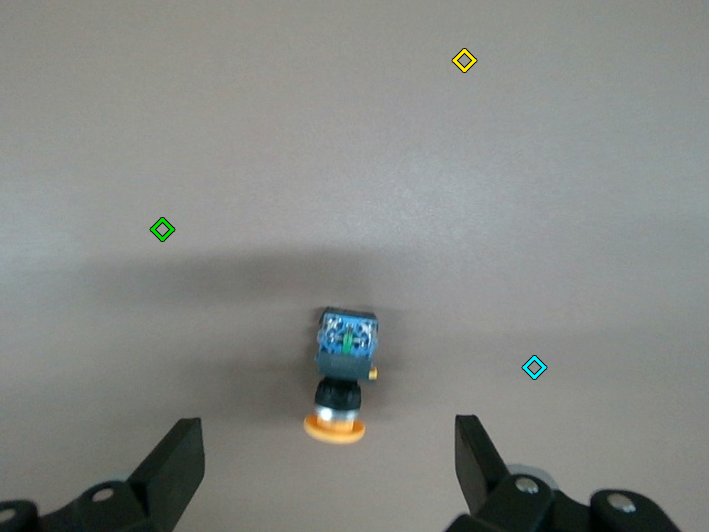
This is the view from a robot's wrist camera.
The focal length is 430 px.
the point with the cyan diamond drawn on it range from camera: 283 millimeters
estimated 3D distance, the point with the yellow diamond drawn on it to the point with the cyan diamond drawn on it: 203 millimeters
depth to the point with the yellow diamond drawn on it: 268 millimeters
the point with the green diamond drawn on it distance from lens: 272 millimeters
